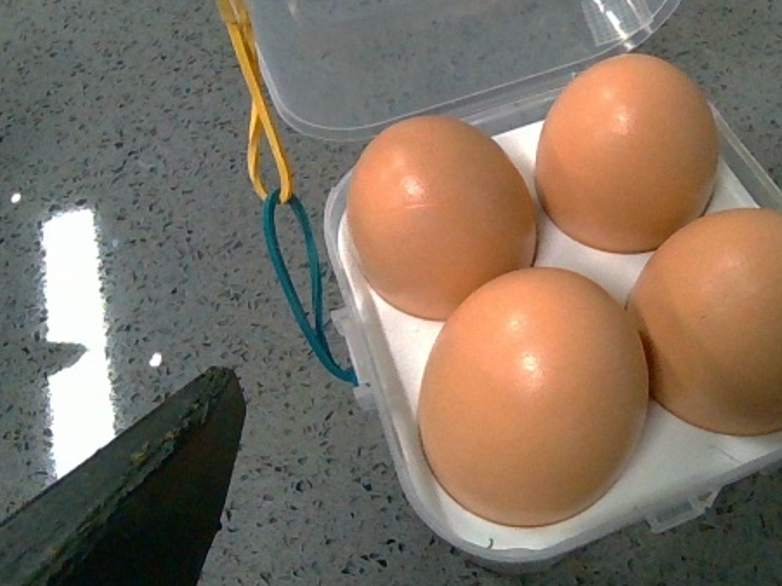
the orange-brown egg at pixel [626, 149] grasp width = 0.039 meters
